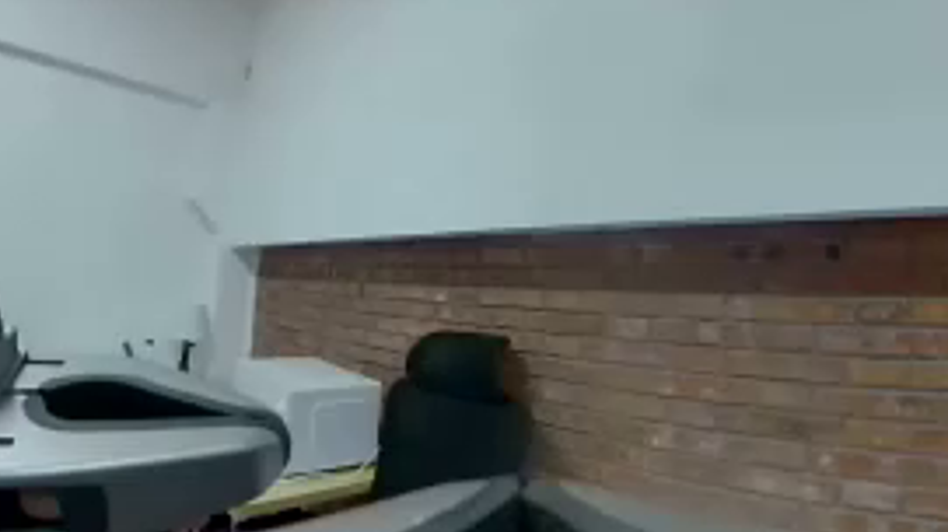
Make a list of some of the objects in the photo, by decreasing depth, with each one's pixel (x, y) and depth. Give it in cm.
white box: [330, 414]; 129.1 cm
black office chair: [453, 418]; 125.9 cm

